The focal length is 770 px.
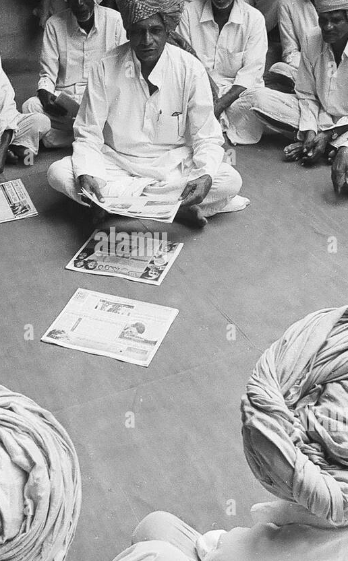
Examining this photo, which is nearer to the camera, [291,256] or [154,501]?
[154,501]

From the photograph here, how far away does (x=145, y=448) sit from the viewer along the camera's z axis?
2.69m

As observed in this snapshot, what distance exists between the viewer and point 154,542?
6.02 feet

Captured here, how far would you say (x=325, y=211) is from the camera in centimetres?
415

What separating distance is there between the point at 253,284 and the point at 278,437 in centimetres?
228

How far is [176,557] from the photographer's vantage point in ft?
5.76

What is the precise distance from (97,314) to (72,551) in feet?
4.06

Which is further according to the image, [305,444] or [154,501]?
[154,501]

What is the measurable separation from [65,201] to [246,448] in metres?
3.11

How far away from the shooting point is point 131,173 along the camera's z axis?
13.9ft

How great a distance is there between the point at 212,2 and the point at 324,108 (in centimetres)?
109

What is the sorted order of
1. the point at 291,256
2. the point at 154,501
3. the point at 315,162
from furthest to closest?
the point at 315,162 > the point at 291,256 > the point at 154,501

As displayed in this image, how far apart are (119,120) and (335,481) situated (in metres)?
3.23

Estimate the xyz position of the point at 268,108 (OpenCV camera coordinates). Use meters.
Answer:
(0.59, -1.07, 4.86)

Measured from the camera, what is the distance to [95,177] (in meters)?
3.98

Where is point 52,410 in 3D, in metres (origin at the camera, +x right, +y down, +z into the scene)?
(-0.45, 0.48, 2.85)

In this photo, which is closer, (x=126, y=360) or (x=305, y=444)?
(x=305, y=444)

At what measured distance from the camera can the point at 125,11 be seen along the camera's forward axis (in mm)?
3880

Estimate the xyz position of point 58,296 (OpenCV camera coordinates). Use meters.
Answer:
(-0.53, 0.07, 3.51)

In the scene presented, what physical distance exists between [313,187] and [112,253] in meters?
1.28

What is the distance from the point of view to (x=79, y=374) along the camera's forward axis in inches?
119

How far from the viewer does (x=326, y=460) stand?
4.33 feet

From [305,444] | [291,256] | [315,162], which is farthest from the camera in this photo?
[315,162]
